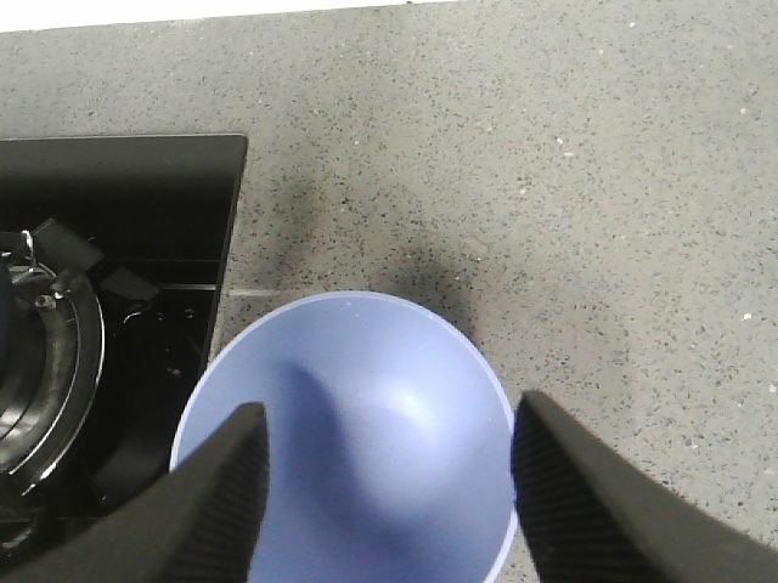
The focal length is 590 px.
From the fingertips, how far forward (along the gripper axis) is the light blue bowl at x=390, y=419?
6.6in
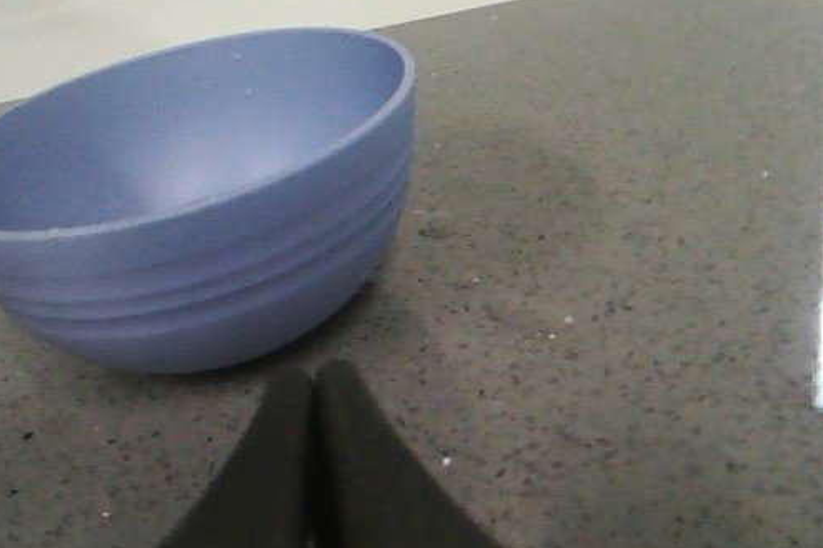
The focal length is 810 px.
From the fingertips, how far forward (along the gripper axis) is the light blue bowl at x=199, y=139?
8.4in
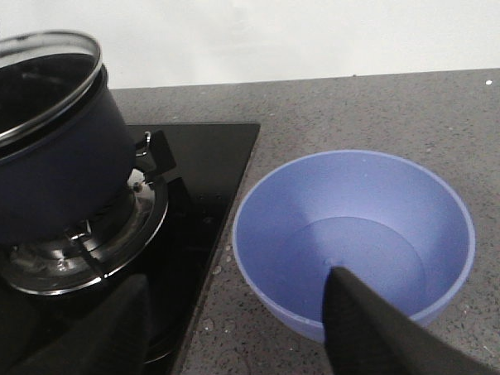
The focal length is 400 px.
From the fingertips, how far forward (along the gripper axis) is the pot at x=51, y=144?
6.8in
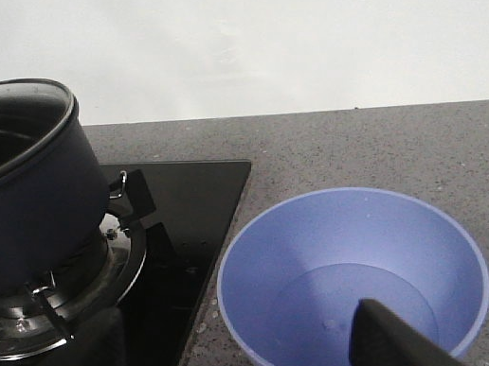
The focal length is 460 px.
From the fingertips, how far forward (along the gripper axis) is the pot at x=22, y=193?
6.9in
